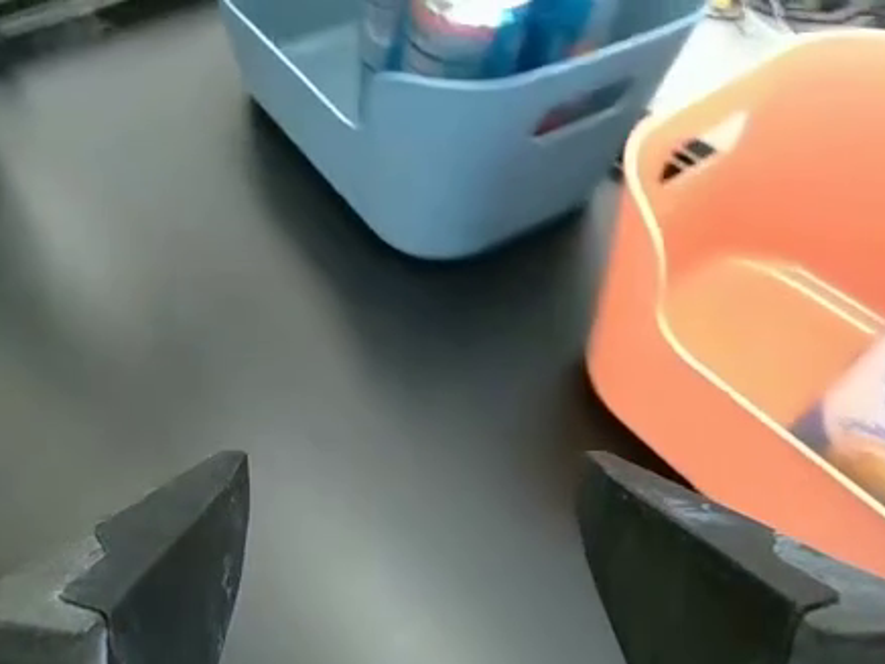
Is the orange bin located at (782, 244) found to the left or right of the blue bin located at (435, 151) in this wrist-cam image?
right
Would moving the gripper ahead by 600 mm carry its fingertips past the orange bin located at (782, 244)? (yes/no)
Yes
